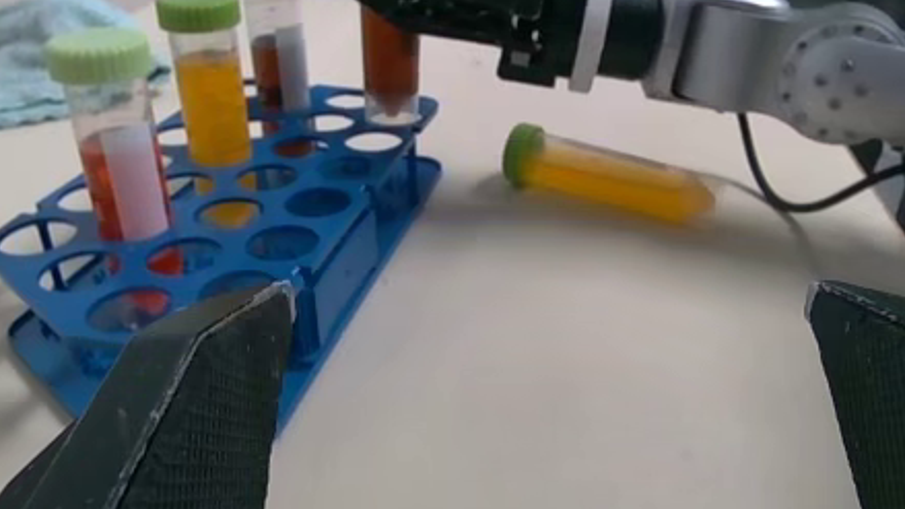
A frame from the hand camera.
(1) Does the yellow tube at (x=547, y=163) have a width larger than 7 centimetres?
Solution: nope
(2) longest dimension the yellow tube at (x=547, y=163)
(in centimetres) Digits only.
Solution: 11.0
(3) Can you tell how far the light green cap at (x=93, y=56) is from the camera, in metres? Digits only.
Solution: 0.270
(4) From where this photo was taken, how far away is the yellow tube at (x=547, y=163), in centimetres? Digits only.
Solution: 43.2
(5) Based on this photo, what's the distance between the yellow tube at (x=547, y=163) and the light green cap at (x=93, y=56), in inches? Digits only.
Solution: 9.1
